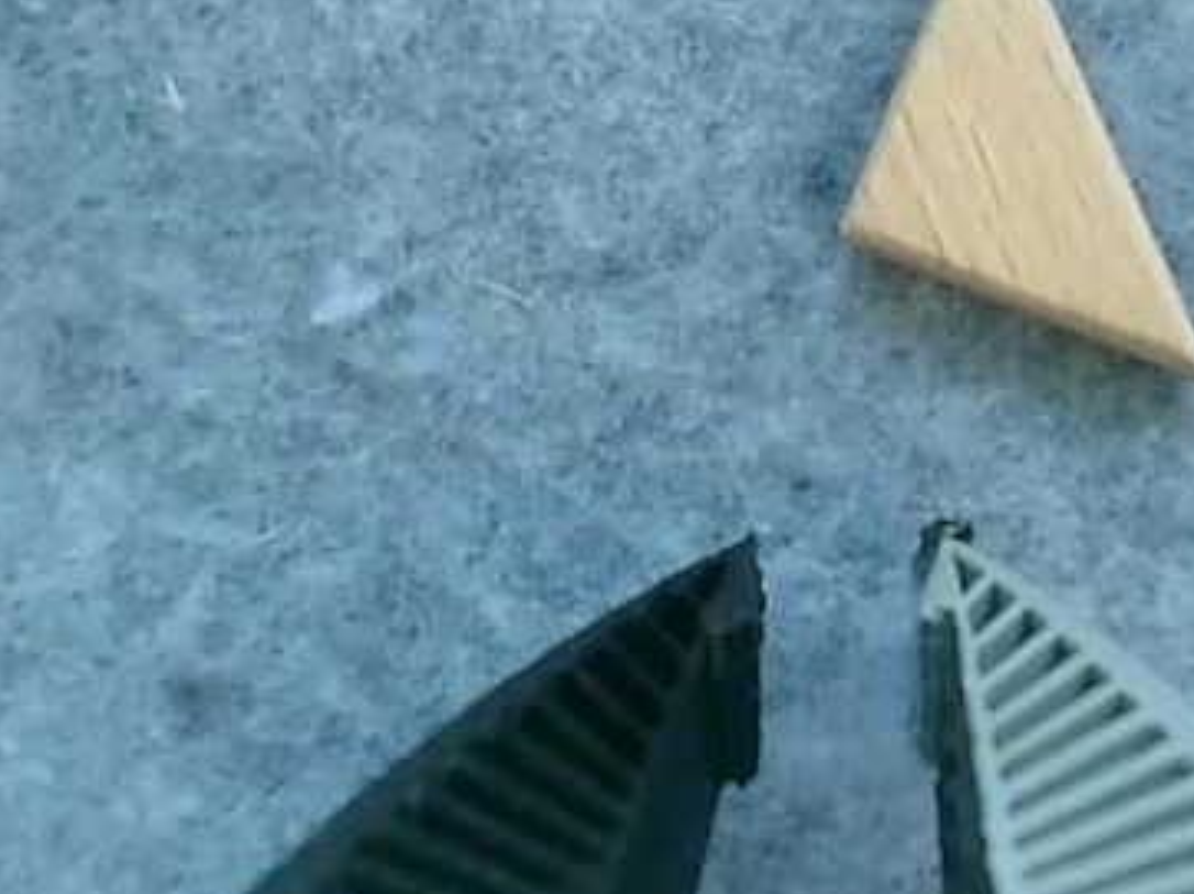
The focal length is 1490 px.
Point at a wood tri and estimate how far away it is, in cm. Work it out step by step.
Location: (1020, 153)
Edges: (848, 236), (1104, 123)
Size in pixels = √((1104 - 848)² + (236 - 123)²) = 280 px
Actual size ≈ 2.4 cm
Distance = focal length · actual size / size in pixels = 1490 · 2.4 / 280 = 12.8 cm
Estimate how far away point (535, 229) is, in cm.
14.4
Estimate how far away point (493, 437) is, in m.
0.142
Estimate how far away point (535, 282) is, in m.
0.143
